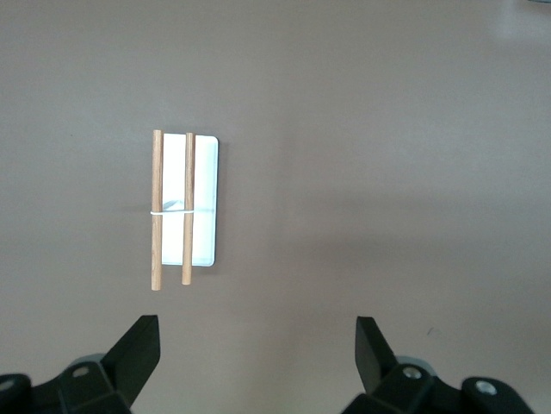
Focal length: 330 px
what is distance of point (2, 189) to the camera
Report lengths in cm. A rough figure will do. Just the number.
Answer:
60
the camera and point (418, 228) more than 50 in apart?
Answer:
No.
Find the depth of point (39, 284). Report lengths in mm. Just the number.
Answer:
623
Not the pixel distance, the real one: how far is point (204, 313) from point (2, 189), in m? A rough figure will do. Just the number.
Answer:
0.43
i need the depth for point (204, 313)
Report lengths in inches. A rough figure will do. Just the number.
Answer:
26
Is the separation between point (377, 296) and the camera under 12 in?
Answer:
No.
